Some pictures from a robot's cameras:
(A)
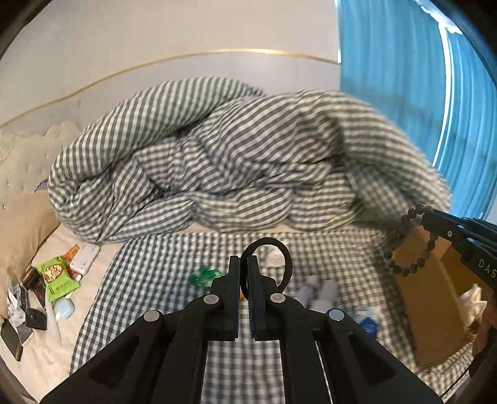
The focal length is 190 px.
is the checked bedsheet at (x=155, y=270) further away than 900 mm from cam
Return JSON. {"estimate": false}
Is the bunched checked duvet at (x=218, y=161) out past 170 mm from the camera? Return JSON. {"estimate": true}
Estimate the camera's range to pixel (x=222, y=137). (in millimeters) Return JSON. {"estimate_mm": 375}
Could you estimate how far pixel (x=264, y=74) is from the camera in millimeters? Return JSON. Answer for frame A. {"estimate_mm": 961}
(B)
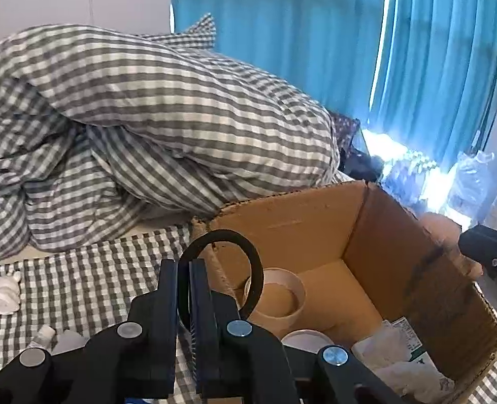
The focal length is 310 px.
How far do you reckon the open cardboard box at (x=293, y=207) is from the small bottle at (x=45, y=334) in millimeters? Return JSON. {"estimate_mm": 357}
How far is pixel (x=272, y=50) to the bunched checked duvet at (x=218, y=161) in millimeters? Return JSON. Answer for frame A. {"estimate_mm": 1020}
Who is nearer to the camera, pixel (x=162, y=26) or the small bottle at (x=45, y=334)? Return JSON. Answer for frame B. {"estimate": "small bottle at (x=45, y=334)"}
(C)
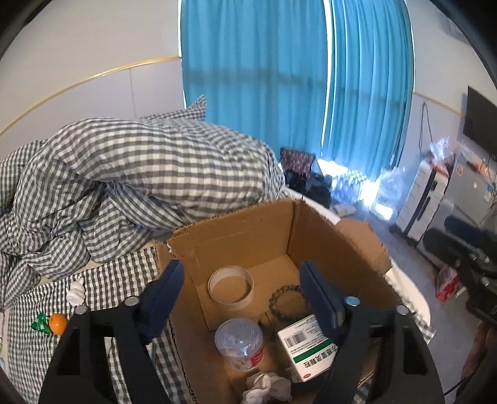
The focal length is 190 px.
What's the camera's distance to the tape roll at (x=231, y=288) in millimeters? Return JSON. {"estimate_mm": 349}
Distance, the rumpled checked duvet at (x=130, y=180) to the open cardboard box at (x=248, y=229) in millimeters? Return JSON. {"estimate_mm": 216}
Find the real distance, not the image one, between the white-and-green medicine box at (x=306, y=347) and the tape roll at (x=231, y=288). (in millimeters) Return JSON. {"estimate_mm": 197}
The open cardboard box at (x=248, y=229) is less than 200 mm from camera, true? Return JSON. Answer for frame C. {"estimate": false}
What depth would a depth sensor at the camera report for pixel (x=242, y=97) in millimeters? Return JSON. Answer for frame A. {"estimate_mm": 414}
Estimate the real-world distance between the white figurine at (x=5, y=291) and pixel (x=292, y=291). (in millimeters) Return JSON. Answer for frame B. {"estimate_mm": 410}
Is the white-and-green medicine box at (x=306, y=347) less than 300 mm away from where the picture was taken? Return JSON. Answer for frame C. {"estimate": true}
